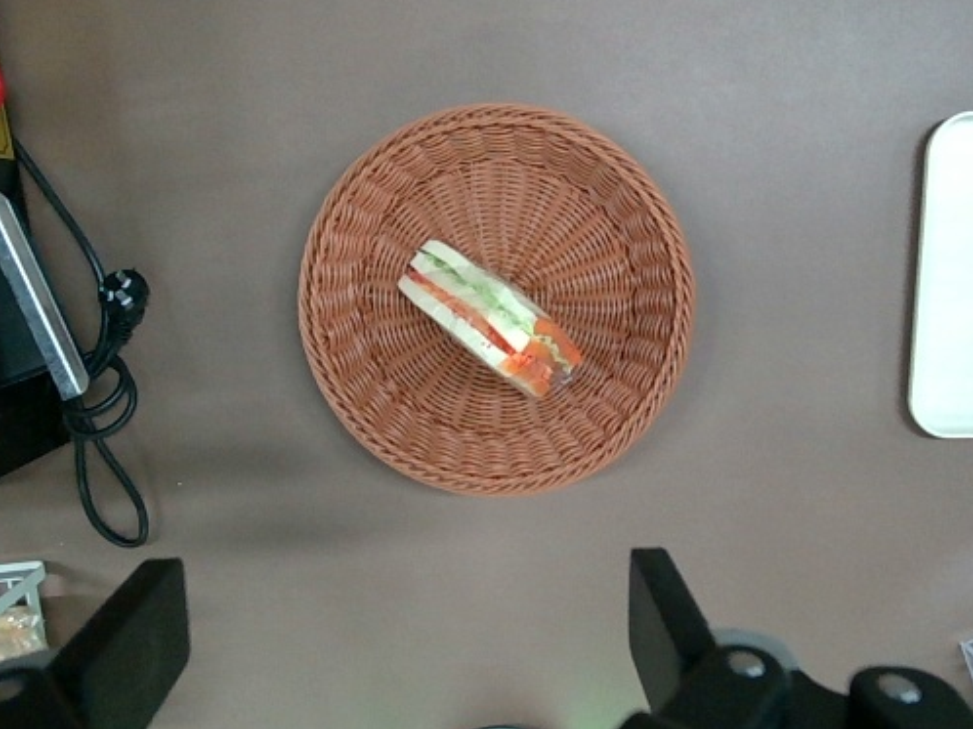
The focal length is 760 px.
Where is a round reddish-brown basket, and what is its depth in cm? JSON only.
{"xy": [540, 200], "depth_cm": 59.5}
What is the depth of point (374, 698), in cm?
66.1
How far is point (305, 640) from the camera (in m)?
0.654
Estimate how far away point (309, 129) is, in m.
0.599
